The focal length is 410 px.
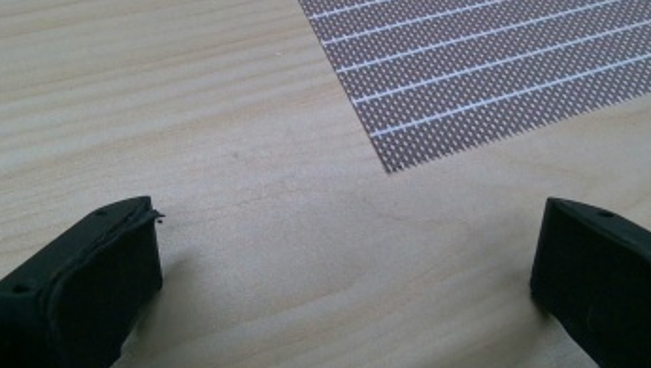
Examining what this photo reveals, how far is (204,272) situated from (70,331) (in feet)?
0.13

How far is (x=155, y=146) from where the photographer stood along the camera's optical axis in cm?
11.4

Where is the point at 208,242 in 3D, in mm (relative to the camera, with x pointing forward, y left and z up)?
(101, 29, -15)

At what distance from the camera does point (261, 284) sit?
3.79 inches

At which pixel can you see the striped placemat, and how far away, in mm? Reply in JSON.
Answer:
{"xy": [516, 55], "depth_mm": 133}

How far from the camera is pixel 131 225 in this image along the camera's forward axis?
7.6cm

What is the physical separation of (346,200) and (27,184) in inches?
3.37

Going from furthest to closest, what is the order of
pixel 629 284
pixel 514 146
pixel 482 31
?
pixel 482 31, pixel 514 146, pixel 629 284

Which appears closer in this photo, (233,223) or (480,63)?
(233,223)

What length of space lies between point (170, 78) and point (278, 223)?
0.06 meters

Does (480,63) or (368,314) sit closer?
(368,314)

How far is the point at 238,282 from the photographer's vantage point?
0.10 metres

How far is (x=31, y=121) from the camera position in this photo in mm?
116

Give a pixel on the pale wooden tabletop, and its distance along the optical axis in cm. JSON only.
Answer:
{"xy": [148, 112], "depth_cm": 11.9}

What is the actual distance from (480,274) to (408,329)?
22mm

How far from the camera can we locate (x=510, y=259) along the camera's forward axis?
0.10 meters

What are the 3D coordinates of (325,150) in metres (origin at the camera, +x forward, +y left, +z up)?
(0.115, 0.000, 0.009)

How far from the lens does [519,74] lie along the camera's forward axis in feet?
0.42

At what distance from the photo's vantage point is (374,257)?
0.10 metres
